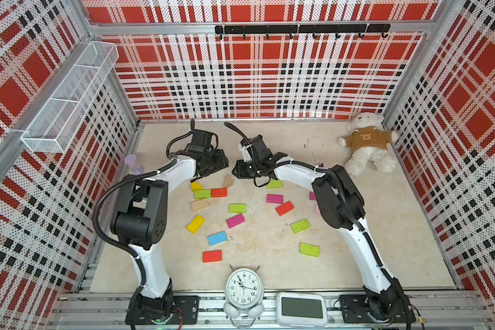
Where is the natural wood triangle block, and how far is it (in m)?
(228, 180), 1.028 m
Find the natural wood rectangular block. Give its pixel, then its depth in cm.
(195, 204), 95.9 cm
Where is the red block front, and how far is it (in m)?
(216, 256), 0.848 m
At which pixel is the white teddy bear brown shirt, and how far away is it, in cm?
(367, 140), 105.8 cm
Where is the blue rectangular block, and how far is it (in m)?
(216, 238), 0.887 m
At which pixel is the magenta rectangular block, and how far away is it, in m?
(232, 222), 0.918 m
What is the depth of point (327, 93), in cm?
119.0
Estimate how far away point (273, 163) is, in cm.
77.7
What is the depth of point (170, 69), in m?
1.073
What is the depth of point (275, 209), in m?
0.950
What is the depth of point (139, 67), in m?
1.058
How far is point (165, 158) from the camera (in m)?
1.113
